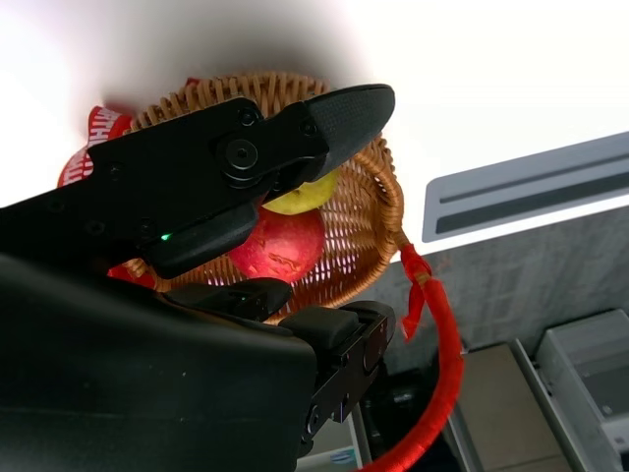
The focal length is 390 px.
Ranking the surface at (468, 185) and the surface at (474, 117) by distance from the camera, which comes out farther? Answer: surface at (468, 185)
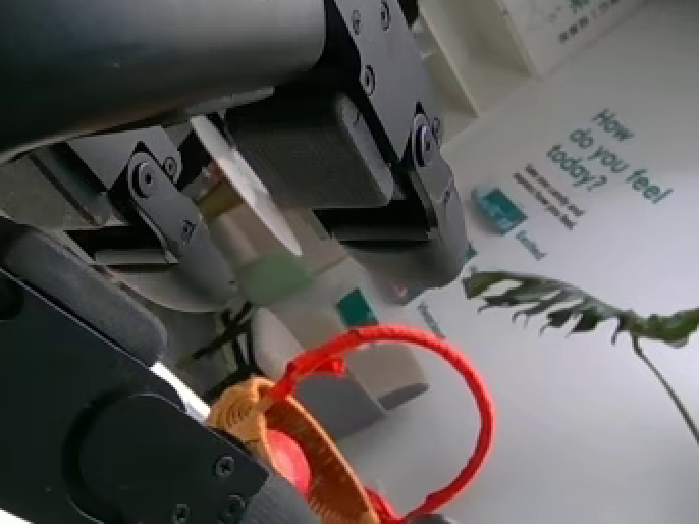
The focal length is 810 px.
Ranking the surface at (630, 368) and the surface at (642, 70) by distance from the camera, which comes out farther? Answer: surface at (642, 70)
